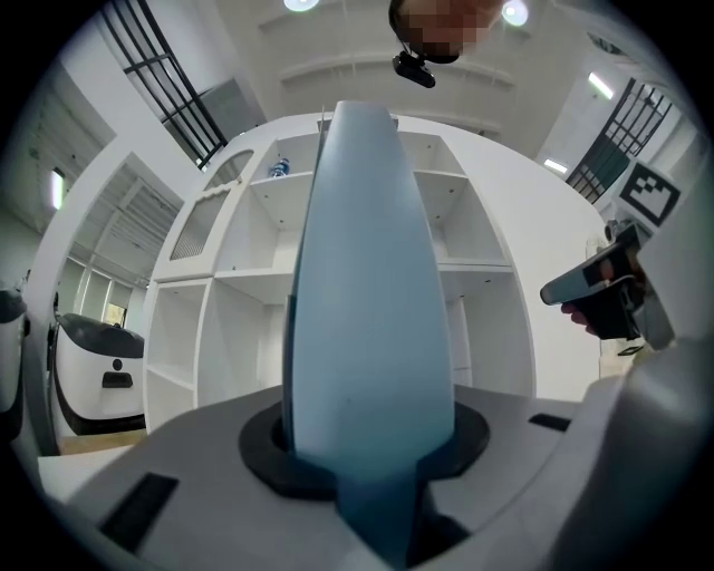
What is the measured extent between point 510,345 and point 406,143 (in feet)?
2.556

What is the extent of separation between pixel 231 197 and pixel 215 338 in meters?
0.390

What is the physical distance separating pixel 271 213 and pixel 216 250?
28.6 centimetres

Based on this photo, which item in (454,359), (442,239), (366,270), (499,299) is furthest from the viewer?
(442,239)

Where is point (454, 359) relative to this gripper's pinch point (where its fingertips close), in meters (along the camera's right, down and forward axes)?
(0.295, 0.177, 0.359)

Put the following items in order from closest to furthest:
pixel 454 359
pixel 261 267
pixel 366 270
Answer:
1. pixel 366 270
2. pixel 454 359
3. pixel 261 267

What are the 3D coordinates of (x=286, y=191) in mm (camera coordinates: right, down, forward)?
(-228, -302, 463)

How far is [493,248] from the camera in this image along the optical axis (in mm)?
341

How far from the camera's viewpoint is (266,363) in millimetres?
502

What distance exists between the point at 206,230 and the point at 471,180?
79.7 centimetres

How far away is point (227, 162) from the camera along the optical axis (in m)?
0.500

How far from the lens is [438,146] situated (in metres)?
0.526

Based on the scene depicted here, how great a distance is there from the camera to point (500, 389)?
311mm

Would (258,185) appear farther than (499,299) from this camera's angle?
Yes

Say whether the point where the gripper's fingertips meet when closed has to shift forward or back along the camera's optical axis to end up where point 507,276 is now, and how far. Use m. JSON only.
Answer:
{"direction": "forward", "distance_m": 0.204}

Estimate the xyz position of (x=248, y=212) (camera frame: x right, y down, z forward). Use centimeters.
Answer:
(-33.5, -22.7, 43.1)

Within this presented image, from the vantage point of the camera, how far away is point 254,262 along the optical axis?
0.484m

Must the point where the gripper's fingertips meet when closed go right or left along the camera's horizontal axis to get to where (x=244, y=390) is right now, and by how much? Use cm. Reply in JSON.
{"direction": "left", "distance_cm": 32.8}

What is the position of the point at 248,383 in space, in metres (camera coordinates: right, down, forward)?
(-0.319, 0.278, 0.396)

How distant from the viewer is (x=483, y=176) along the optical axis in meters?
0.698

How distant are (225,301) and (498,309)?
67.8cm

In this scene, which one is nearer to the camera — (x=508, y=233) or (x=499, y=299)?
(x=499, y=299)

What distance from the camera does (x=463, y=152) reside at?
792 millimetres

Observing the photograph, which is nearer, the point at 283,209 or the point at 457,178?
the point at 457,178

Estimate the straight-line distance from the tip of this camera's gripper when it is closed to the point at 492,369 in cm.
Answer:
45.8

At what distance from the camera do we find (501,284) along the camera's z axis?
13.37 inches

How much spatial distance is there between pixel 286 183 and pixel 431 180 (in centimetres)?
43.2
